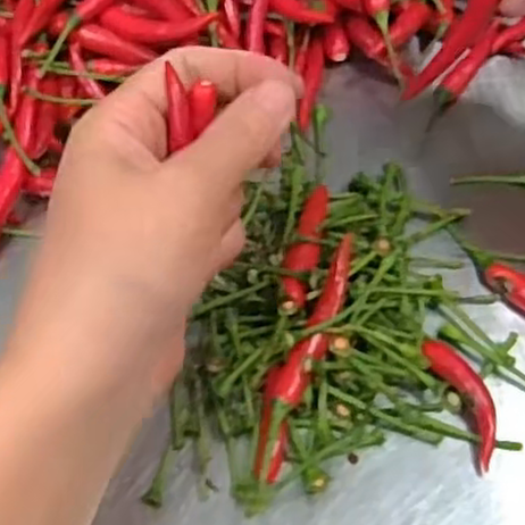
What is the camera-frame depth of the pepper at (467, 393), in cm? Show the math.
Opposite edges: (426, 339), (488, 470)
Actual size parallel to the image plane ≈ 5.5 cm
Apparent size = √((488 − 426)² + (470 − 339)²) = 145 px
Focal length ≈ 840 px
Depth = focal length × actual size ÷ apparent size = 840 × 5.5 ÷ 145 = 31.9 cm
